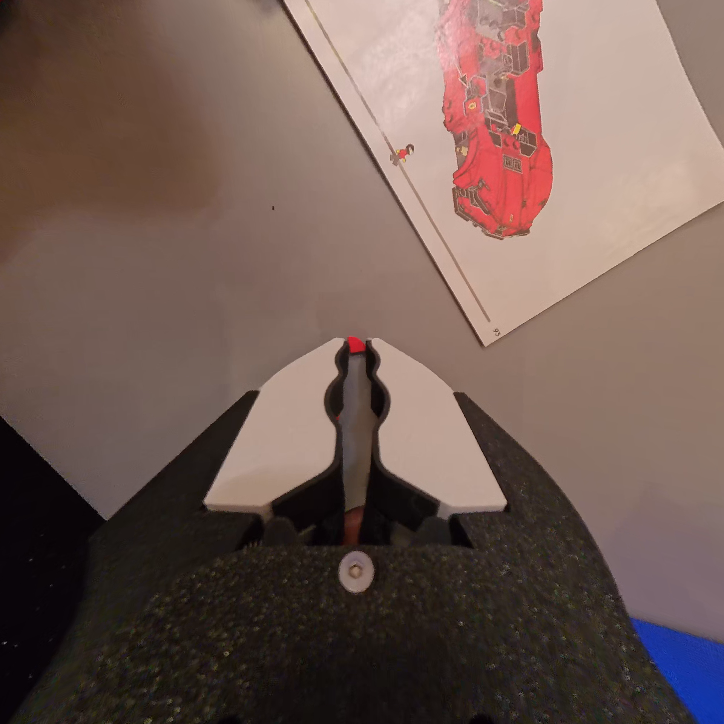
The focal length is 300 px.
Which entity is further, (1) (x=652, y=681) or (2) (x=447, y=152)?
(2) (x=447, y=152)

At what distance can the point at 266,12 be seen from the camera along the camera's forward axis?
0.402 ft

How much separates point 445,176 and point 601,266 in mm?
84

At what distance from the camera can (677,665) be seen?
0.501 ft

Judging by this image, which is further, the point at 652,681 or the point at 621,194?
the point at 621,194

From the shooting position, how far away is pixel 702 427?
0.155 meters

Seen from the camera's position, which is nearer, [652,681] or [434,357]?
[652,681]

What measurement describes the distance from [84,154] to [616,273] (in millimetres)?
243

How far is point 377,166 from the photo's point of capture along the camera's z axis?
0.134 m

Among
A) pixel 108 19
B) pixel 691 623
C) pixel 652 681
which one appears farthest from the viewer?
pixel 691 623

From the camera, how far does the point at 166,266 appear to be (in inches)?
5.48

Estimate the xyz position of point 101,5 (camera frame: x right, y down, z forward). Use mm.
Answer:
(-104, -142, 121)

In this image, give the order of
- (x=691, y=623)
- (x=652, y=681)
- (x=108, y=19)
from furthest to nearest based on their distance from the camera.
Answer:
(x=691, y=623), (x=108, y=19), (x=652, y=681)

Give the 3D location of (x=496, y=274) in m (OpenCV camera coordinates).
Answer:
(0.063, -0.040, 0.141)

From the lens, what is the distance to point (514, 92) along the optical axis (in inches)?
5.05

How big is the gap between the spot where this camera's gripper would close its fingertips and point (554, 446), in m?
0.114

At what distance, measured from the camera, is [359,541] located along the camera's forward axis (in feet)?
0.533

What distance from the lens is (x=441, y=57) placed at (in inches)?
4.94

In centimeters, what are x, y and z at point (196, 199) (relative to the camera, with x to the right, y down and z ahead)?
(-7.3, -7.2, 13.4)

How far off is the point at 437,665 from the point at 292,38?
0.196 metres

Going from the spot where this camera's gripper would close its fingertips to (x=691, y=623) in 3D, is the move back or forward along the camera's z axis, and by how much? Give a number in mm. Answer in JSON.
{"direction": "forward", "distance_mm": 30}

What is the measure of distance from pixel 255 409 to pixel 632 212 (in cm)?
18.0

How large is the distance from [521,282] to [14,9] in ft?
0.780

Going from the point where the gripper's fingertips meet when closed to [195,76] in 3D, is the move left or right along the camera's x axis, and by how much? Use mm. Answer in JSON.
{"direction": "left", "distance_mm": 67}

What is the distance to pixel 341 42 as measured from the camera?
124 millimetres

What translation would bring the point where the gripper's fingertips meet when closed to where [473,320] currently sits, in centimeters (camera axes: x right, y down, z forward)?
(5.5, -1.1, 0.0)

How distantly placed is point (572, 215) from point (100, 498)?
0.269 meters
